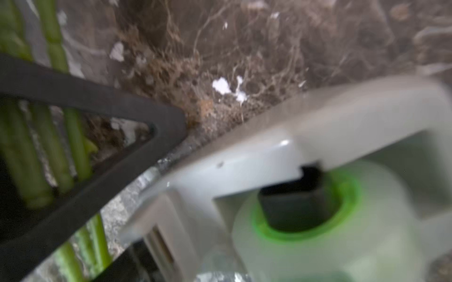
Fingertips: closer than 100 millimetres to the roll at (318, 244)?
yes

